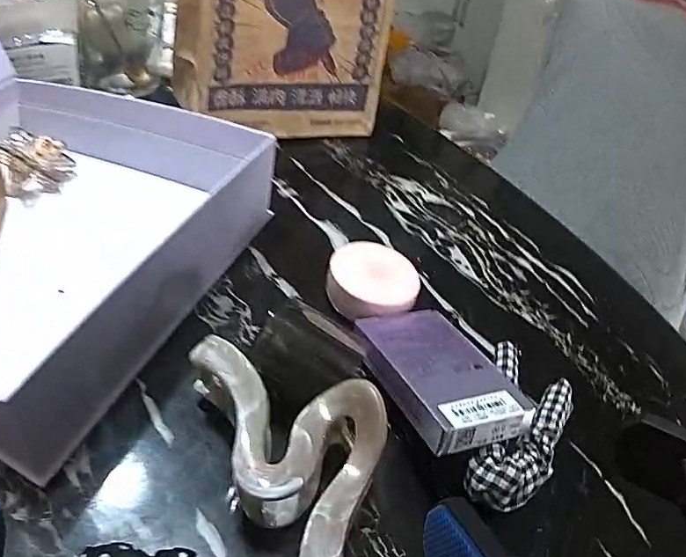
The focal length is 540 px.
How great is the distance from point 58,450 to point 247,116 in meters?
0.290

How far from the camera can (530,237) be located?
1.315 feet

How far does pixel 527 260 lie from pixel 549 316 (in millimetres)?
55

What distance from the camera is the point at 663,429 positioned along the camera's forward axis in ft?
0.365

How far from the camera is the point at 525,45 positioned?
1597mm

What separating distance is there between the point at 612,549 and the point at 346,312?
0.187 meters

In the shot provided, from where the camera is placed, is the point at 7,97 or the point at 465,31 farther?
the point at 465,31

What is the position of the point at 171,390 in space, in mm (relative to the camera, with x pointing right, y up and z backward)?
(-78, -51, -233)

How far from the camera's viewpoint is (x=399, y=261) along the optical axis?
0.994ft

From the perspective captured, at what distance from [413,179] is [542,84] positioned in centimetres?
60.7

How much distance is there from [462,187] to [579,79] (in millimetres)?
575

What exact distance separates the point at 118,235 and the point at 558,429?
0.265m

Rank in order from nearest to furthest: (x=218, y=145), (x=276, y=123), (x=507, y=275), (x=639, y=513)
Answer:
1. (x=639, y=513)
2. (x=218, y=145)
3. (x=507, y=275)
4. (x=276, y=123)

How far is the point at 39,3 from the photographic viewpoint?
0.362m

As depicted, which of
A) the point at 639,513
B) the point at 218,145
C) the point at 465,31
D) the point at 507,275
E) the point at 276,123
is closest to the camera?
the point at 639,513

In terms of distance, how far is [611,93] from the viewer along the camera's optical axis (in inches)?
31.32

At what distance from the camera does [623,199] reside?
31.81 inches

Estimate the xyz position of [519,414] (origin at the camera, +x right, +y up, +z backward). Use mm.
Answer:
(76, -53, -214)

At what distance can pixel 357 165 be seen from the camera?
42.0cm

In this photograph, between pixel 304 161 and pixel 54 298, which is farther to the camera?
pixel 304 161

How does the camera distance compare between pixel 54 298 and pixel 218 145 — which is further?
pixel 218 145

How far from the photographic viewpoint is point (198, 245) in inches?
10.01

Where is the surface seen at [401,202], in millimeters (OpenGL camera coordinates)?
(44, 55, -391)
